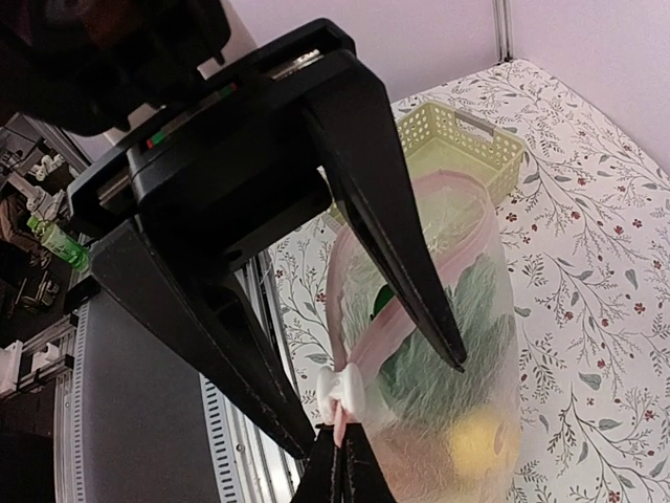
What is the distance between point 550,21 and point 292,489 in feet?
3.08

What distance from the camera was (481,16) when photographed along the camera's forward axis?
2.199ft

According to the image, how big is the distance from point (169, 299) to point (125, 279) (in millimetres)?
13

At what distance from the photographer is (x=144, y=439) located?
1.572 ft

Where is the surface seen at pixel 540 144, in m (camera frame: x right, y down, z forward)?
(0.365, -0.189, 0.549)

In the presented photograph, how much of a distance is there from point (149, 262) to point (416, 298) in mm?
68

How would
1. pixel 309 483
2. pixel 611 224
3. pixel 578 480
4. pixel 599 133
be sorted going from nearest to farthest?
pixel 309 483
pixel 578 480
pixel 611 224
pixel 599 133

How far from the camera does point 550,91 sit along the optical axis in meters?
0.61

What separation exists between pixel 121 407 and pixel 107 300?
0.908ft

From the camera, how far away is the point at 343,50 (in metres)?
0.09

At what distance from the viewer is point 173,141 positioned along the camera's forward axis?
8.5 centimetres

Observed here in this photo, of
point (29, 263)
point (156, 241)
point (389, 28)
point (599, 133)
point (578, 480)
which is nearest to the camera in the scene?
point (156, 241)

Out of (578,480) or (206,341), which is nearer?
(206,341)

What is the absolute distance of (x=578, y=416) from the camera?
0.32m

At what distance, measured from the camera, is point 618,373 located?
0.32 metres

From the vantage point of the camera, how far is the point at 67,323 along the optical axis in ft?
2.25

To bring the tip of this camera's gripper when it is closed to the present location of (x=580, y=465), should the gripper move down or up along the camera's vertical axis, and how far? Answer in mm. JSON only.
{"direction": "down", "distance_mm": 192}

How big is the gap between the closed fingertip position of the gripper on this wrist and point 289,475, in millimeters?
386

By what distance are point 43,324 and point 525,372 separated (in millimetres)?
3129

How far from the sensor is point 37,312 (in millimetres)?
2246

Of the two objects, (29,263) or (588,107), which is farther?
(29,263)

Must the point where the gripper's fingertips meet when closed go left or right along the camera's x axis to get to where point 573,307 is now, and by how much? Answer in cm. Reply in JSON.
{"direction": "right", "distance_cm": 30.6}

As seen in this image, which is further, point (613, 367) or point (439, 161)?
point (439, 161)

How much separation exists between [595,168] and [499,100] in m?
0.26

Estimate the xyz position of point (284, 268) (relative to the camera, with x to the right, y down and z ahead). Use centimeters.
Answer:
(-8.6, 3.1, 58.0)

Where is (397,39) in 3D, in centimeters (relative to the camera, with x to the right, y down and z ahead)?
(13.2, -45.6, 67.6)

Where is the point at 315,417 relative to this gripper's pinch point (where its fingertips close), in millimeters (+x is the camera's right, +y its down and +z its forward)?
(-29, 165, 335)
